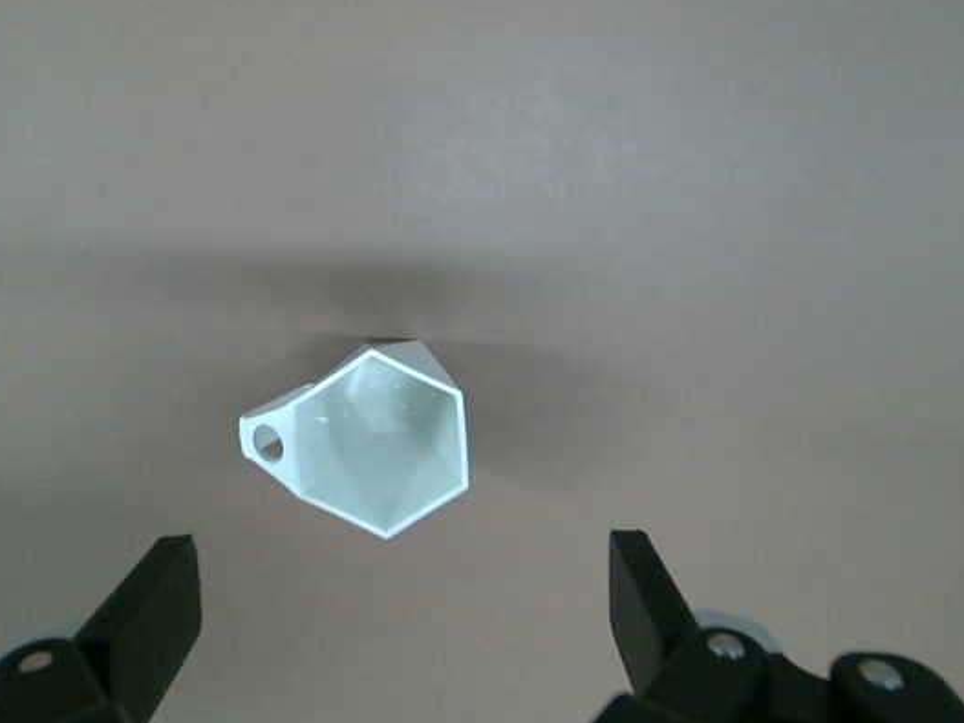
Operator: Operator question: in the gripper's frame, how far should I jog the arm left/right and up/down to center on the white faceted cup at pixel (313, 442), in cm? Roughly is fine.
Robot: left 6 cm / down 4 cm
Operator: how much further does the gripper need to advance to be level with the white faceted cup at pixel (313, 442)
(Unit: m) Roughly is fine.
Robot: 0.19 m
